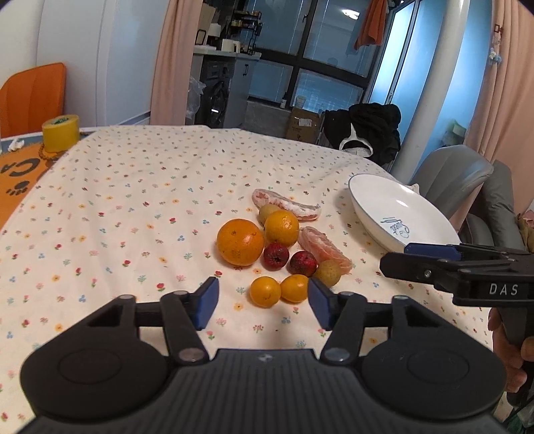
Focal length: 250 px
(1) Nudge the small round orange citrus fruit at (240, 240) a little rightward in the picture: are the yellow tape roll and the small round orange citrus fruit at (240, 240) then further apart or closer together?
Solution: further apart
(2) Switching sharp focus from the small round orange citrus fruit at (240, 240) to the yellow tape roll, should the focus distance move farther or nearer?
Solution: farther
(3) Counting pixel columns from the left edge, does the yellow tape roll come after the middle column?
Solution: no
(4) Does a band rising from the image's bottom edge touch the yellow tape roll before it touches the small round orange citrus fruit at (240, 240)?
Solution: no
(5) Under the rule 'ignore the yellow tape roll unless it is the nearer of it and the small round orange citrus fruit at (240, 240) to the lens', is the yellow tape roll ignored?
Solution: yes
